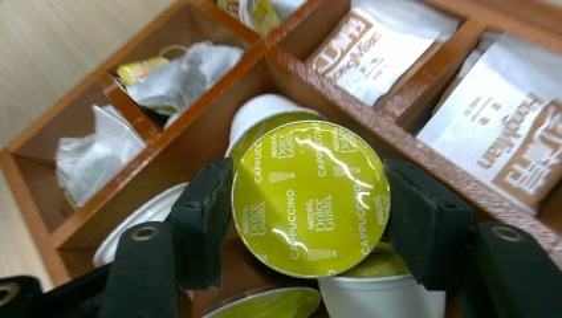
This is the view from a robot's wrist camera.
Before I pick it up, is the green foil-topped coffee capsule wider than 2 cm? Yes.
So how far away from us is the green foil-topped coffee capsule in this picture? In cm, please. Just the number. 8.2
